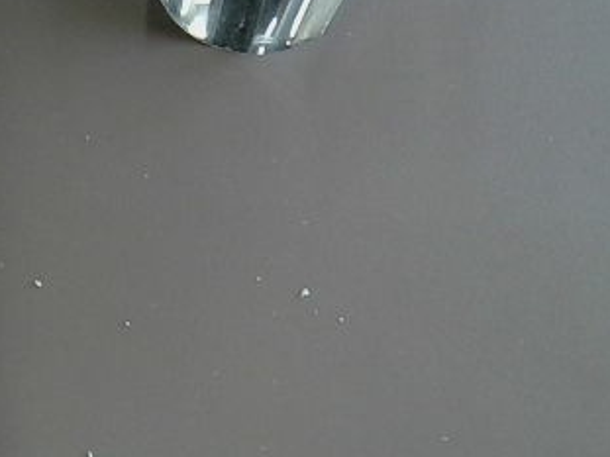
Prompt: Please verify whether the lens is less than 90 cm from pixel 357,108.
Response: yes

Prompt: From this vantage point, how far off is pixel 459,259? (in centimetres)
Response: 36.8

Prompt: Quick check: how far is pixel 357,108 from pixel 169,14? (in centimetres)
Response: 8.1

